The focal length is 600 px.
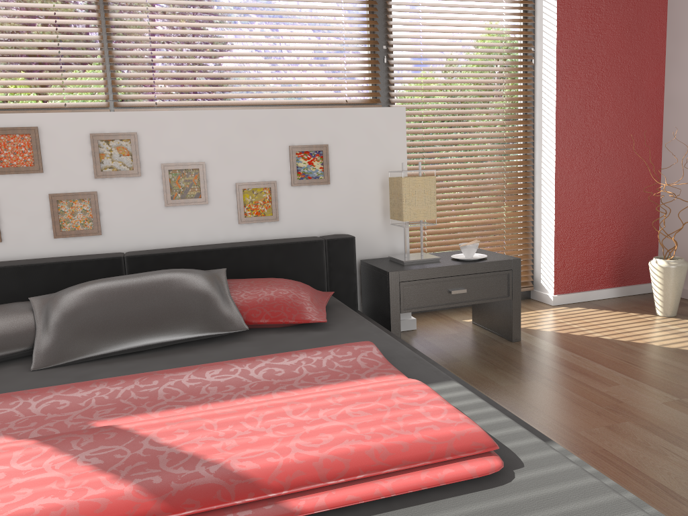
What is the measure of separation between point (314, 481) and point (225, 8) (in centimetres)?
269

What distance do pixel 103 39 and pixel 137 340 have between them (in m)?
1.70

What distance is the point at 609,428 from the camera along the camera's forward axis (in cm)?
201

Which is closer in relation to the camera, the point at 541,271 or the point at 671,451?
the point at 671,451

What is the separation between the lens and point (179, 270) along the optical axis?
2.29m

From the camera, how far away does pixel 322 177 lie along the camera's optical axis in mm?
3026

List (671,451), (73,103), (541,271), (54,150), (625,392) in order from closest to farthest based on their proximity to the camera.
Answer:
(671,451)
(625,392)
(54,150)
(73,103)
(541,271)

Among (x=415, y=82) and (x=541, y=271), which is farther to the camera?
(x=541, y=271)

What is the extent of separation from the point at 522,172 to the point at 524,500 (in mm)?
2922

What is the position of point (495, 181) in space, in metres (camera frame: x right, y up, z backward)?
(0.93, 0.47, -3.65)

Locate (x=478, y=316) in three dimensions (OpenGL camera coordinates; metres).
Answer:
(0.74, -0.32, -3.29)

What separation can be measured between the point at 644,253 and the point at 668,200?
36cm

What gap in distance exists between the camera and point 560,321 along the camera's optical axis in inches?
131

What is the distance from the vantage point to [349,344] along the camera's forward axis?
188 cm

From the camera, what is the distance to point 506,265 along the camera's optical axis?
291 cm

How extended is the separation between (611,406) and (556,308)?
1461 mm

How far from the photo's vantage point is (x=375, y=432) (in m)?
1.26

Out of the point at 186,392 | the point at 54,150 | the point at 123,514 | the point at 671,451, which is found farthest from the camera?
the point at 54,150

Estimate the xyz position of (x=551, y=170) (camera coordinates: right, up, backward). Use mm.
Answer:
(1252, 524, -3586)

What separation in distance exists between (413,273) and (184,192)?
3.77 ft

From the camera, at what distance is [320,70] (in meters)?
3.22

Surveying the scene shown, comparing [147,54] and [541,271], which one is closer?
[147,54]

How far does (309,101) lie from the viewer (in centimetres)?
324
